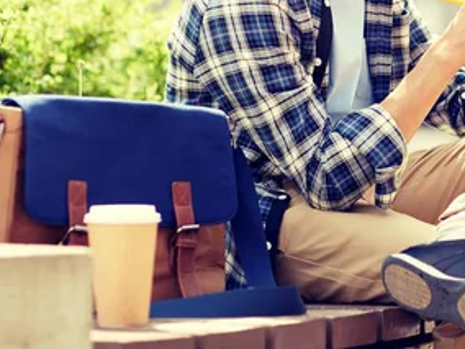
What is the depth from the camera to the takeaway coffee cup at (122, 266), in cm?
253.7
